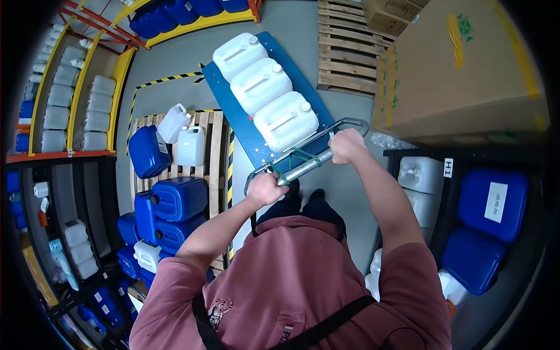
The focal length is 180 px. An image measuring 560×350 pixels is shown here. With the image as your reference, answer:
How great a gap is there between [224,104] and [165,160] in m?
0.67

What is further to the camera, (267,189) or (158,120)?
(158,120)

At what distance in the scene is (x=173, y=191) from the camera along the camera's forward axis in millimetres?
976

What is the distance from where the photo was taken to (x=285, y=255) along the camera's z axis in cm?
30.9

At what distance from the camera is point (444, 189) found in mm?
579

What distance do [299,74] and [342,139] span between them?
94.9 cm

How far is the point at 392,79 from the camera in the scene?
0.87 meters

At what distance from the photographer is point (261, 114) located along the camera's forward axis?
81.0cm

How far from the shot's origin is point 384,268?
227 millimetres

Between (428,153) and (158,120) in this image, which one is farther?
(158,120)

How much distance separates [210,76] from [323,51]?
0.95m

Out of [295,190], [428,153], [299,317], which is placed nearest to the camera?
[299,317]

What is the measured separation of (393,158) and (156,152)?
181.8 centimetres

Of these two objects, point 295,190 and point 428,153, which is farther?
point 295,190

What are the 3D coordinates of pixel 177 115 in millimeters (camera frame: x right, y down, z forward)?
(-820, -437, 1183)

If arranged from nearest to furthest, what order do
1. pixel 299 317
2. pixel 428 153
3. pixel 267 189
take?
1. pixel 299 317
2. pixel 267 189
3. pixel 428 153

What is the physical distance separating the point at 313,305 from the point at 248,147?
1159 millimetres

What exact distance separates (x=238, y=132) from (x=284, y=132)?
54.5 cm

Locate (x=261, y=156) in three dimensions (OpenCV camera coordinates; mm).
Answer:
(-147, -106, 1240)

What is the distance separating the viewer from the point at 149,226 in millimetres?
1087

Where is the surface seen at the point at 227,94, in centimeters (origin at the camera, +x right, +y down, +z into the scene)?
(-41.4, -58.4, 122.1)

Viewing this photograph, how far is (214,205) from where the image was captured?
1.32 metres

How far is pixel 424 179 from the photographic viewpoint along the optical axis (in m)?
0.81
